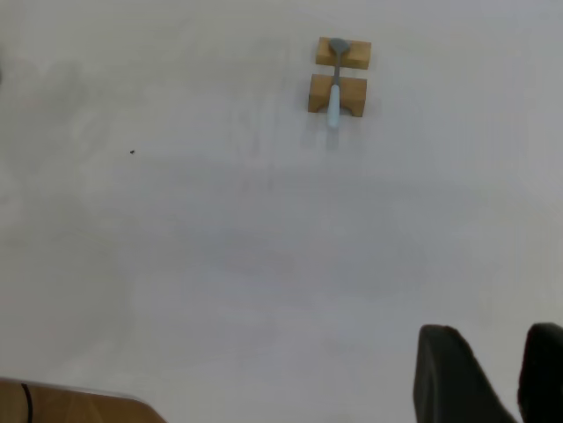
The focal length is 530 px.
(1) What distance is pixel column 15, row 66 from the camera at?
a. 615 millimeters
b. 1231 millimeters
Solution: a.
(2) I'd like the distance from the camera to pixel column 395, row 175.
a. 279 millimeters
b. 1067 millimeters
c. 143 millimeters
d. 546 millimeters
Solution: d.
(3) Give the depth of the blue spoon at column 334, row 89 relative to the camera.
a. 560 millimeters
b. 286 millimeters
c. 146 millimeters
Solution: a.
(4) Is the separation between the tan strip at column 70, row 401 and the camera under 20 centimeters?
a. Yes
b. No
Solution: b.
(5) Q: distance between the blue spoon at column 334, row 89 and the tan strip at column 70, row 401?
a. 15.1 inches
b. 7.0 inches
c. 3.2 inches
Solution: a.
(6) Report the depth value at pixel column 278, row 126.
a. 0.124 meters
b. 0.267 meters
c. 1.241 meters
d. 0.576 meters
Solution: d.
